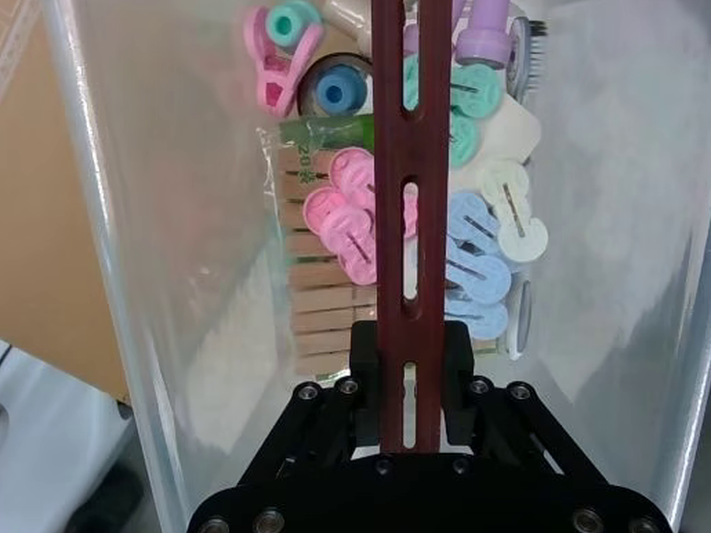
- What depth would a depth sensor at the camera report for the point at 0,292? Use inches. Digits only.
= 18.9
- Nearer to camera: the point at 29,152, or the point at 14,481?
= point at 29,152
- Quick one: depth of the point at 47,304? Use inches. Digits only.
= 19.1
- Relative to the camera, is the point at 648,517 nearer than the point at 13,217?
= yep
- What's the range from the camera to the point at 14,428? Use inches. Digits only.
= 28.2
